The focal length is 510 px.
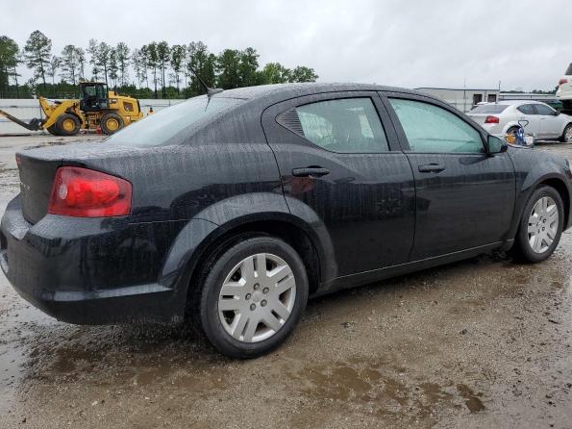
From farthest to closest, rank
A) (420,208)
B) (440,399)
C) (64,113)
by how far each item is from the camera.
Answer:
1. (64,113)
2. (420,208)
3. (440,399)

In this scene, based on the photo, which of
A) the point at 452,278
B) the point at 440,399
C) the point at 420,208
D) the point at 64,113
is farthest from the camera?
the point at 64,113

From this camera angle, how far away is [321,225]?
308 centimetres

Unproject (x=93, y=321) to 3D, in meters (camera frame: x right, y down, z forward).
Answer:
(-0.96, 0.53, 2.57)

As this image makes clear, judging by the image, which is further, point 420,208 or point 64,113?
point 64,113

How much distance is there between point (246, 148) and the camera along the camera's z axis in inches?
115

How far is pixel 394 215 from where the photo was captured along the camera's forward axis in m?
3.40

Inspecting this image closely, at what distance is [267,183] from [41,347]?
1.74 meters

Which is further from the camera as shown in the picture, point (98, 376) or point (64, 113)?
point (64, 113)

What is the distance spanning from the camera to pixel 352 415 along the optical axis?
2.42 metres

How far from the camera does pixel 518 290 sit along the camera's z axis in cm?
395

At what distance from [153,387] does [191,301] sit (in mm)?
478

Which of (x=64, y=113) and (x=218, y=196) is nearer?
(x=218, y=196)

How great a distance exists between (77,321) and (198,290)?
2.02 feet

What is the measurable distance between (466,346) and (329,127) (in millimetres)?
1581

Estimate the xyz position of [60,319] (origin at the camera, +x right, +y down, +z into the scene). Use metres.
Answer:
(-1.14, 0.53, 2.59)

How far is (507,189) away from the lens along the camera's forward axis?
13.4 ft

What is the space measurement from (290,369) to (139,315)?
874mm

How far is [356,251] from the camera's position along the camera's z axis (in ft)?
10.8

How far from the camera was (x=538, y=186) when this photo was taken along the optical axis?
442 cm

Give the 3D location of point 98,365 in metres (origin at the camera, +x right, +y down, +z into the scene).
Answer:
(-1.07, 0.86, 2.92)

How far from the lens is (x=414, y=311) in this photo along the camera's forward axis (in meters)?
3.62

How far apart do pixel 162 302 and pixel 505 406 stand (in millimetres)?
1752
